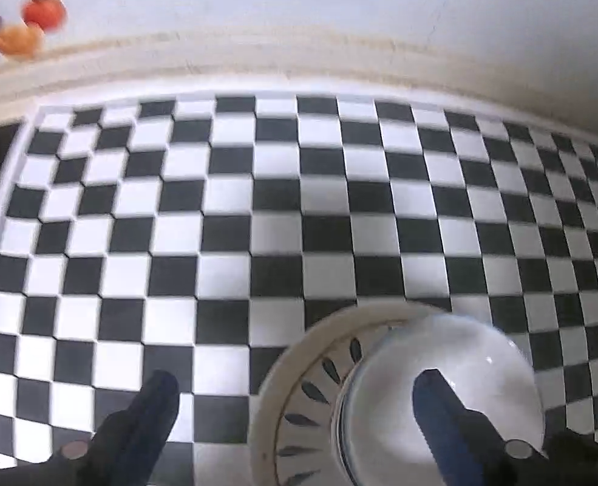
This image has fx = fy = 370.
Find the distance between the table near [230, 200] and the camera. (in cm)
32.3 centimeters
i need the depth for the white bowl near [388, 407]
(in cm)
15.2 centimeters
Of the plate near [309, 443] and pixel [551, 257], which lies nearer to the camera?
the plate near [309, 443]
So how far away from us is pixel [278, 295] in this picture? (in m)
0.285 meters
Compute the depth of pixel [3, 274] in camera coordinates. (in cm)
27.0 centimeters
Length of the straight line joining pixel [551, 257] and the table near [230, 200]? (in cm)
33.0 centimeters
